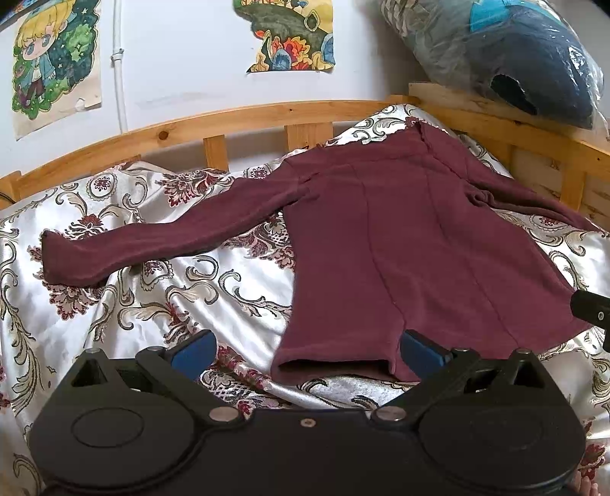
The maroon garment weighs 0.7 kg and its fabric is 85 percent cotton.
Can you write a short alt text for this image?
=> A black robotic gripper faces a maroon long-sleeved garment spread out on a bed with a wooden rail.
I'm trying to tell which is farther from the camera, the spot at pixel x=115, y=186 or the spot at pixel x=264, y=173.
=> spot at pixel x=264, y=173
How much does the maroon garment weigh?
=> The maroon garment weighs 0.7 kg.
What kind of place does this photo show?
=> It shows a bed against a white wall, in what looks like a bedroom.
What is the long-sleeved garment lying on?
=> A shiny patterned bed cover
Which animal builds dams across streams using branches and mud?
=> The beaver
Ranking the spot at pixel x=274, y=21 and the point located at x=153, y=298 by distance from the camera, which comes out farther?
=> spot at pixel x=274, y=21
